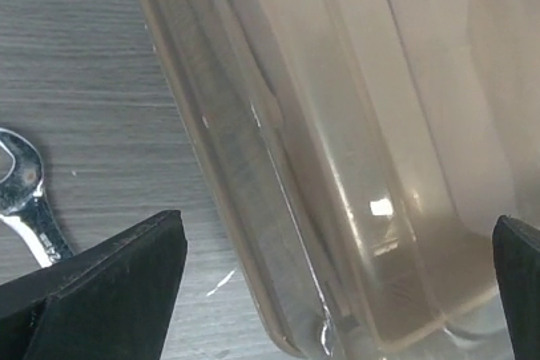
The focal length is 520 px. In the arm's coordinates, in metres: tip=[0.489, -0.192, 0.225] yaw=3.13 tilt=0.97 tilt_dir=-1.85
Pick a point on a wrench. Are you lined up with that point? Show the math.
Wrench: pixel (17, 202)
Spot straight below the gripper: (337, 224)
Error right in the image: about -0.118 m
Error up in the image: about 0.001 m
Image right, in the arm's axes = (cos(yaw), sin(yaw)) = (cos(3.13), sin(3.13)) = (-1.000, 0.012)
Image up, in the arm's axes = (-sin(yaw), cos(yaw)) = (-0.012, -1.000)
Move = error right * image right + error up * image up = -0.118 * (-1.000, 0.012) + 0.001 * (-0.012, -1.000) = (0.118, -0.002) m
New position = tip + move = (0.489, -0.192) + (0.118, -0.002) = (0.607, -0.194) m
Length of the move = sqrt(0.118^2 + (-0.002)^2) = 0.118 m
Lined up (within 0.02 m)? 0.118 >= 0.02, so no
